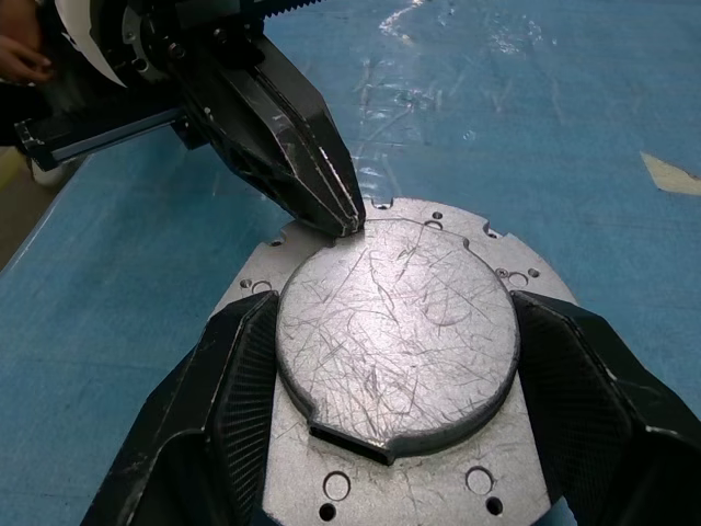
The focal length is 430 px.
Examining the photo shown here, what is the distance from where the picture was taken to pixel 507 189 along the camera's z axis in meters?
0.198

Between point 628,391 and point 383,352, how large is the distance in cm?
4.1

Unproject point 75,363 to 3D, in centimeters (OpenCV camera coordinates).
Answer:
(-8.7, 3.2, 13.9)

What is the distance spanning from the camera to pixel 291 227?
121mm

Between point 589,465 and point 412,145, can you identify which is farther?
point 412,145

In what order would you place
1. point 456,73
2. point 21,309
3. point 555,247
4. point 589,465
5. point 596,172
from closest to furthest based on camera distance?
point 589,465, point 21,309, point 555,247, point 596,172, point 456,73

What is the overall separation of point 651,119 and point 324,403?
0.854ft

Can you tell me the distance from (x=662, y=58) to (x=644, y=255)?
0.199 m

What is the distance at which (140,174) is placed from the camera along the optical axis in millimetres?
199

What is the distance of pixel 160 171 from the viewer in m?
0.200

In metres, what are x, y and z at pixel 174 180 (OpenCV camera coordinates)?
(-0.077, -0.039, 0.196)

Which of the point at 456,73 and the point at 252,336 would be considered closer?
the point at 252,336

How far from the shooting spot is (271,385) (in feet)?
0.279

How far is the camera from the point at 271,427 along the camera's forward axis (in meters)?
0.081

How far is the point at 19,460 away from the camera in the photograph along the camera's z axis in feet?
0.397

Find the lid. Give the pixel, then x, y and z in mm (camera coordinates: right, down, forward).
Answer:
[394, 342], at (10, 15, 87)

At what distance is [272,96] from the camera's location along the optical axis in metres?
0.113

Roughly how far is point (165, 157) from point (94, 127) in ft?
0.264
